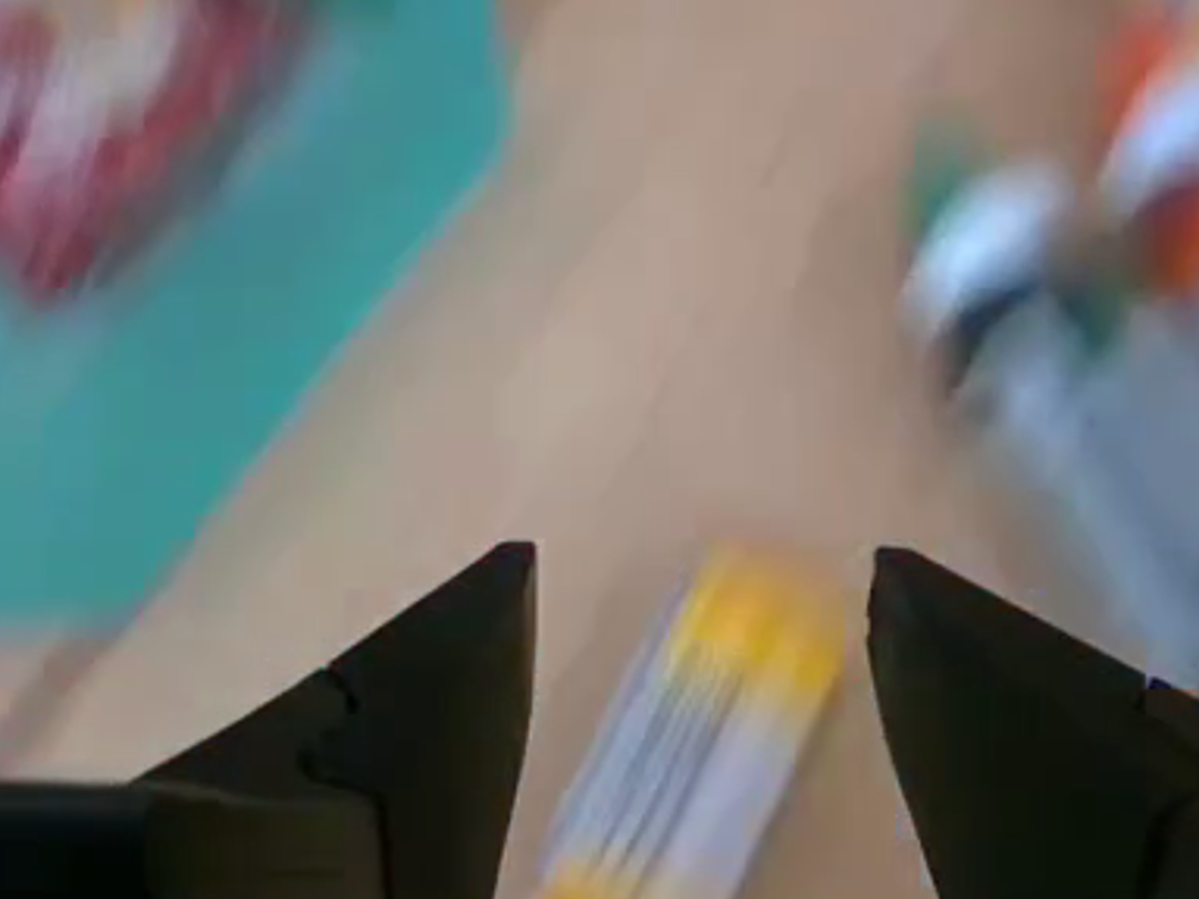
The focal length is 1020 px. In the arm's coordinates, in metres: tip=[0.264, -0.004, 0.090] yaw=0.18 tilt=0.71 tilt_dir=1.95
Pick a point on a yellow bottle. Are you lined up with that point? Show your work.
Yellow bottle: pixel (690, 747)
Going straight down, the gripper lands at: (732, 661)
Offset right in the picture ≈ -0.008 m
Offset up in the picture ≈ -0.015 m
Picture right, in the arm's axes = (cos(yaw), sin(yaw)) = (cos(0.18), sin(0.18)) = (0.984, 0.179)
Picture up, in the arm's axes = (-sin(yaw), cos(yaw)) = (-0.179, 0.984)
Move = offset right × picture right + offset up × picture up = -0.008 × (0.984, 0.179) + (-0.015) × (-0.179, 0.984) = (-0.005, -0.016) m
New position = tip + move = (0.264, -0.004) + (-0.005, -0.016) = (0.259, -0.020) m
Distance to move = √((-0.005)² + (-0.016)²) = 0.017 m
Lined up (within 0.02 m)? 0.017 < 0.02, so yes
